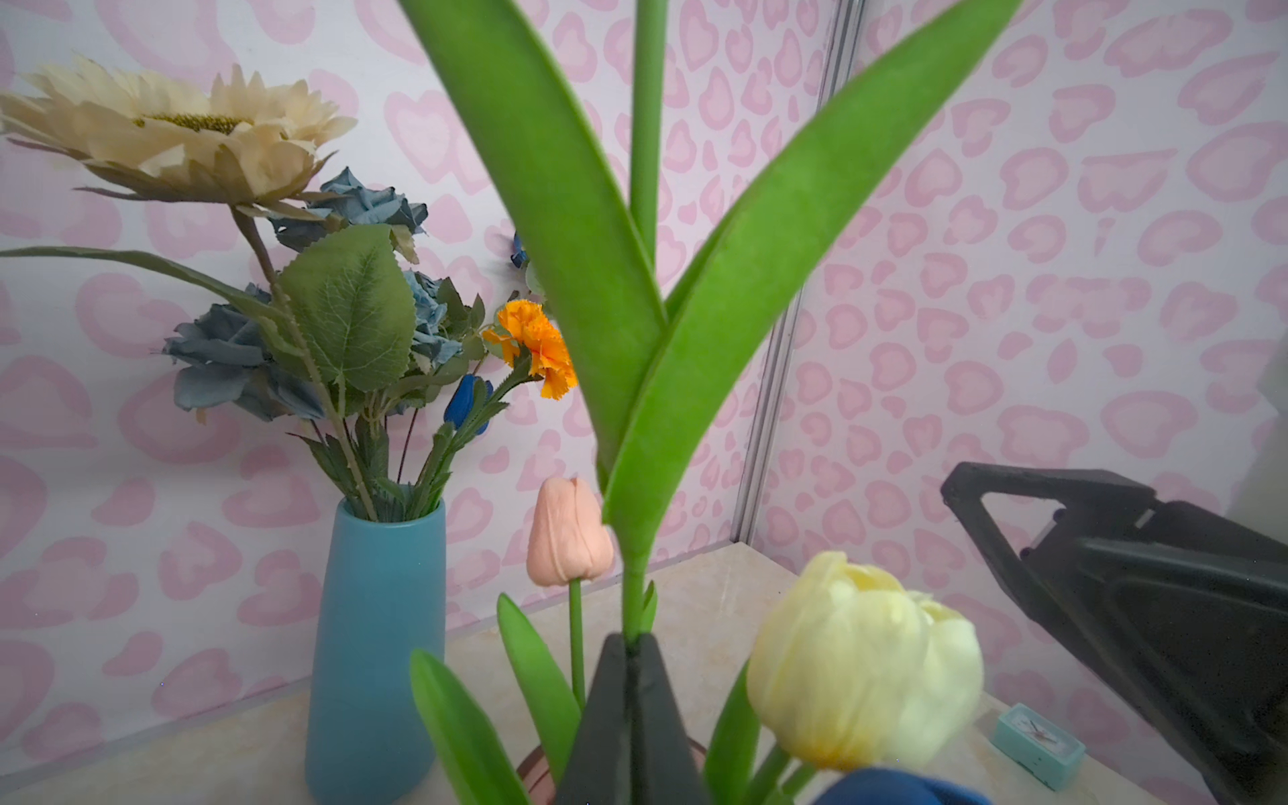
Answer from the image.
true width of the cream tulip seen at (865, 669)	5.6 cm
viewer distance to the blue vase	32.6 cm
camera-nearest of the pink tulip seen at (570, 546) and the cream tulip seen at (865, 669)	the cream tulip
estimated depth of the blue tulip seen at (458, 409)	34.5 cm
